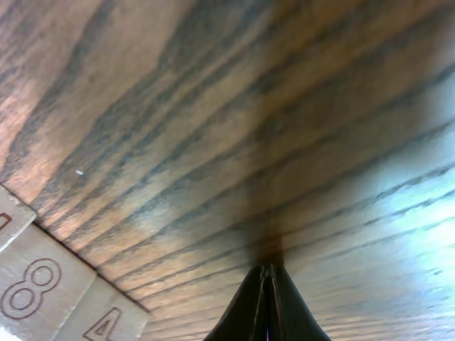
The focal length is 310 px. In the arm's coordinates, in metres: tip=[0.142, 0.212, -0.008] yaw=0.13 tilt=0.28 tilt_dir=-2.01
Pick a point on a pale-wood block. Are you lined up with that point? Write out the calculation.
Pale-wood block: pixel (108, 317)
Going straight down, the gripper lands at: (267, 272)
Offset right in the image ≈ -0.058 m
Offset up in the image ≈ -0.029 m
Image right, in the arm's axes = (cos(yaw), sin(yaw)) = (cos(0.13), sin(0.13)) = (0.992, 0.130)
Image up, in the arm's axes = (-sin(yaw), cos(yaw)) = (-0.130, 0.992)
Move = offset right · image right + offset up · image up = -0.058 · (0.992, 0.130) + (-0.029) · (-0.130, 0.992) = (-0.054, -0.036) m
Goal = tip + move = (0.142, 0.212) + (-0.054, -0.036) = (0.088, 0.176) m
Distance to move = √((-0.054)² + (-0.036)²) = 0.065 m
Lined up (within 0.02 m)? 0.065 ≥ 0.02, so no
